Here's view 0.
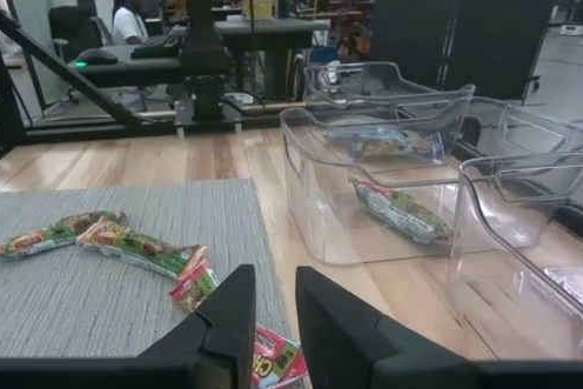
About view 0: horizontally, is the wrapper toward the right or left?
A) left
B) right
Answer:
A
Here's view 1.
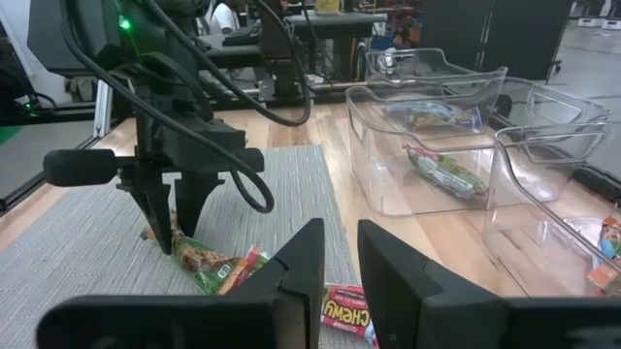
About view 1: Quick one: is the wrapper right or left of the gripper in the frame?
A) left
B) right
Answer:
B
